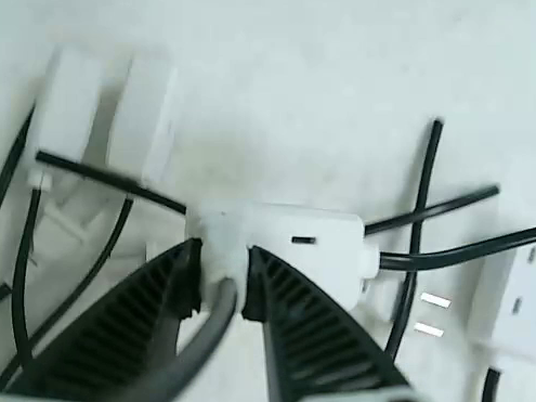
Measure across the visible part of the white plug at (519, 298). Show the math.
Actual size ≈ 5.6 cm
Opposite edges: (500, 369), (534, 244)
Apparent size = √((534 - 500)² + (369 - 244)²) = 130 px
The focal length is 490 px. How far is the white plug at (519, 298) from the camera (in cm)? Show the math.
Distance from the camera = focal length × actual size / apparent size = 490 × 5.6 / 130 = 21.1 cm
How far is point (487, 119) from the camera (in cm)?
24.1
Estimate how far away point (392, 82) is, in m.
0.245
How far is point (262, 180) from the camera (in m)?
0.232
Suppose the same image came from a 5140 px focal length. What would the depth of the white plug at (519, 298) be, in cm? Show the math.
Distance from the camera = focal length × actual size / apparent size = 5140 × 5.6 / 130 = 221.4 cm
